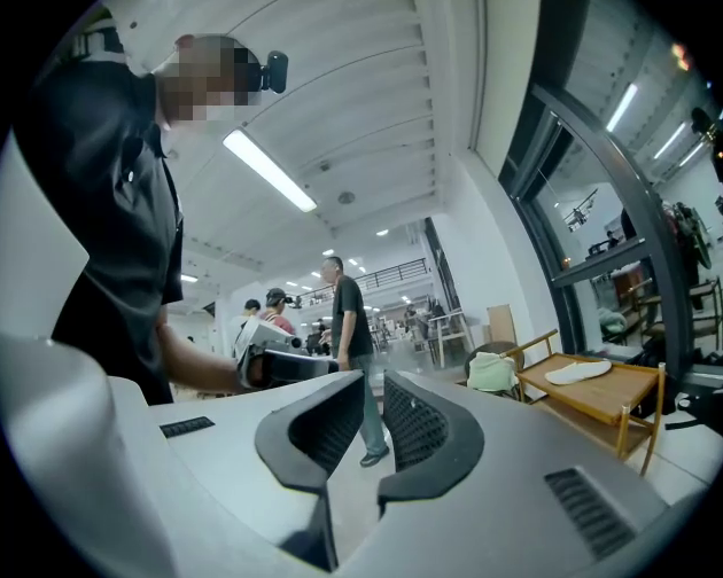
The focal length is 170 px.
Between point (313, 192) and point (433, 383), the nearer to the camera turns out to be point (433, 383).
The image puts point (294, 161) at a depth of 1.53 meters.
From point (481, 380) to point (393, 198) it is 2.55 meters.
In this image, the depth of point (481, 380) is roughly 1.10 meters.
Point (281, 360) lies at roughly 0.19 meters from the camera.
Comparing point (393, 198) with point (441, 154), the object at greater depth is point (393, 198).
